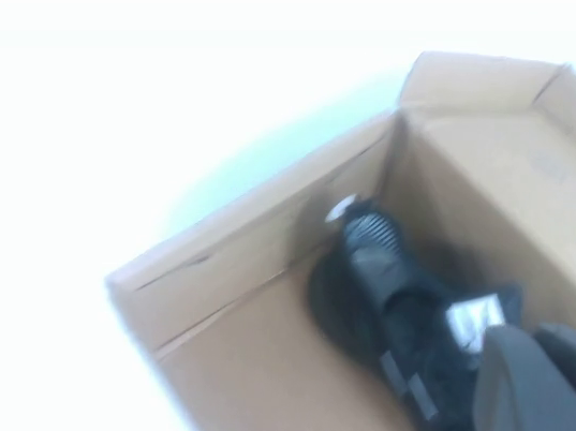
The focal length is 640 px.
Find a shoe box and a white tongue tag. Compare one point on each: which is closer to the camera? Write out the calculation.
Shoe box: pixel (499, 163), depth ≈ 41.6 cm
White tongue tag: pixel (468, 317), depth ≈ 34.9 cm
Depths: 34.9 < 41.6
Closer: white tongue tag
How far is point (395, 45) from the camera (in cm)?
60.1
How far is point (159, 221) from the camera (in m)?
0.52
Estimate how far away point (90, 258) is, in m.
0.51
